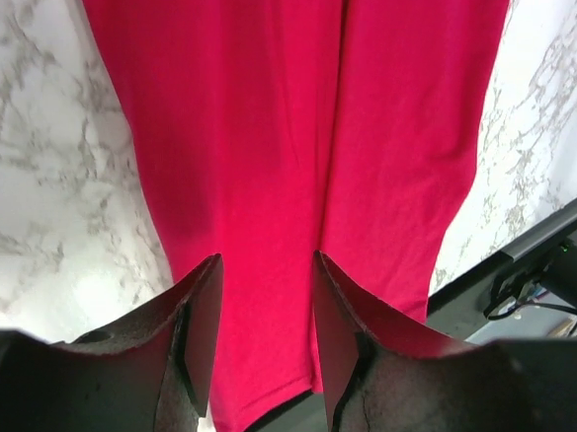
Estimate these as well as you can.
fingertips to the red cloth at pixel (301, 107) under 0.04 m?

no

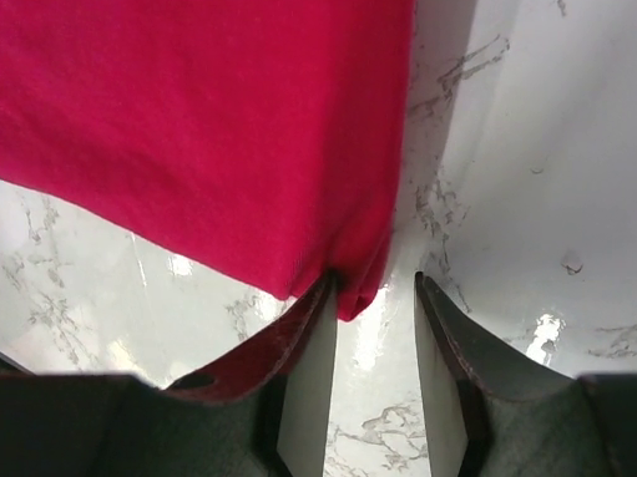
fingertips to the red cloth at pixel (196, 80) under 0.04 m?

no

